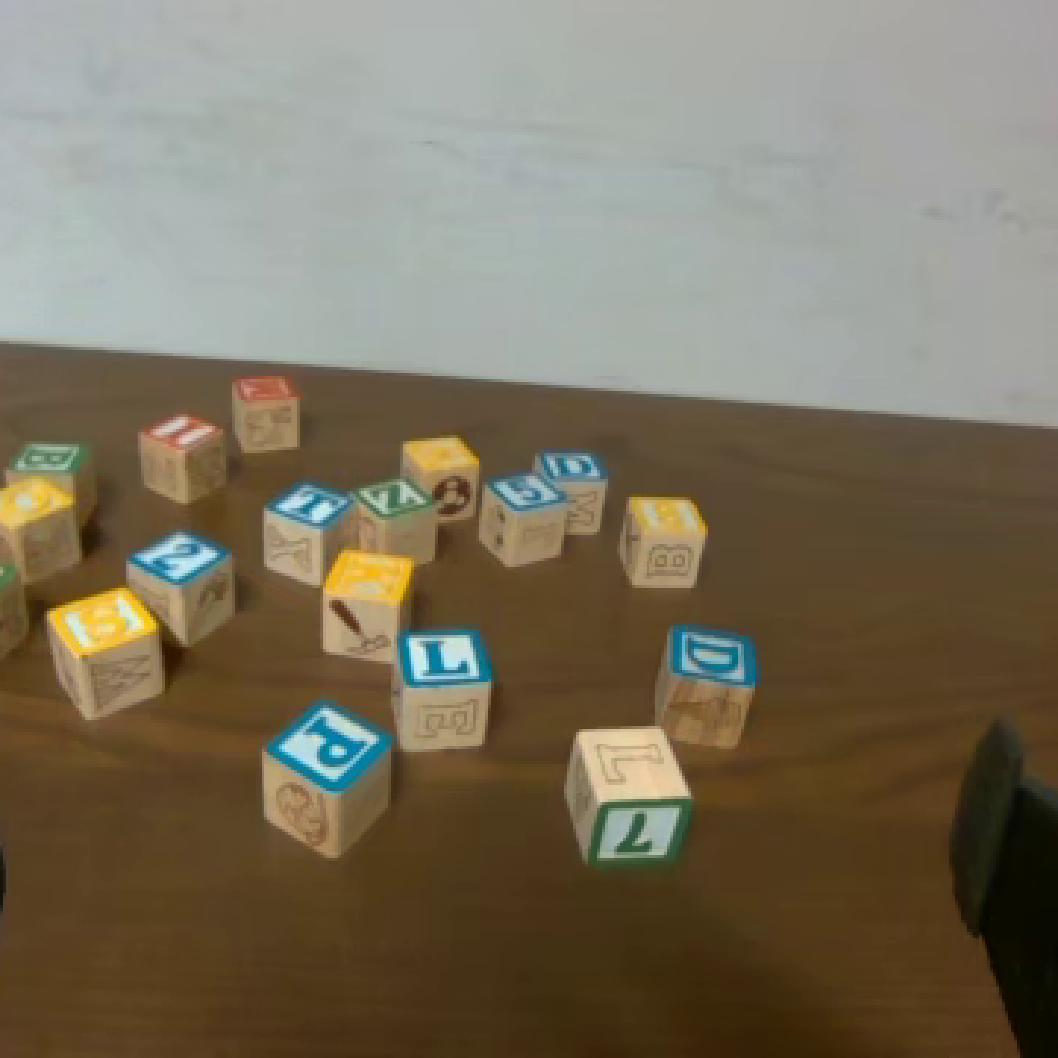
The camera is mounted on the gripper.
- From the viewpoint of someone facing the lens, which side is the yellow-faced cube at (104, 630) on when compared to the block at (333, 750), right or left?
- Right.
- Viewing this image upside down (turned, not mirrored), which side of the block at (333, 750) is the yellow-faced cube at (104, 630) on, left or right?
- Right.
